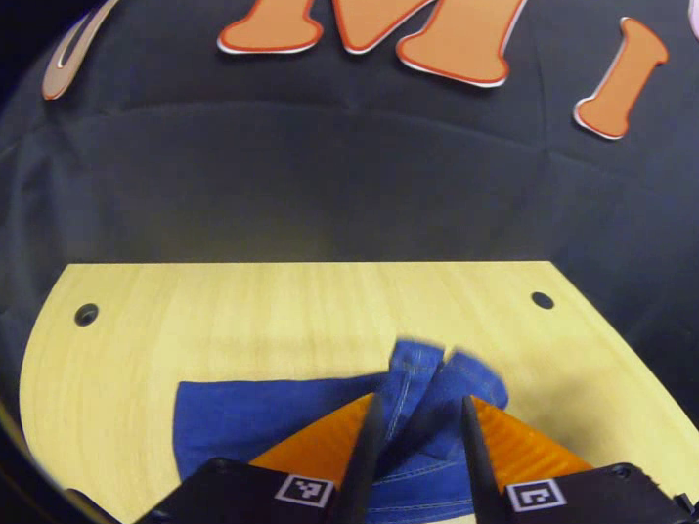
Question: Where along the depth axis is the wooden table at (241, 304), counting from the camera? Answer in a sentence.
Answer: The wooden table at (241, 304) has a depth from the camera of 0.524 meters.

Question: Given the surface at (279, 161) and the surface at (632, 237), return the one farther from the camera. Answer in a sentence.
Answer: In this photo, of the surface at (279, 161) and the surface at (632, 237), the more distant one is the surface at (632, 237).

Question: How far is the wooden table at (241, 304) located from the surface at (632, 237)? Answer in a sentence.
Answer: A string stretched from the wooden table at (241, 304) to the surface at (632, 237) would measure 0.964 meters.

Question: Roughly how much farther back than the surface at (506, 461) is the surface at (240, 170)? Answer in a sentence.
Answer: The surface at (240, 170) sits deeper in the scene than the surface at (506, 461), by 0.351 meters.

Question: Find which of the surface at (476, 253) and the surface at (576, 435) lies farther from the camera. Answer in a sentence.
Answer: Of the surface at (476, 253) and the surface at (576, 435), the more distant from the viewpoint is the surface at (476, 253).

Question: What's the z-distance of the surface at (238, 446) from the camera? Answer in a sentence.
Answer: Along the camera's viewing axis, the surface at (238, 446) is 0.283 meters out.

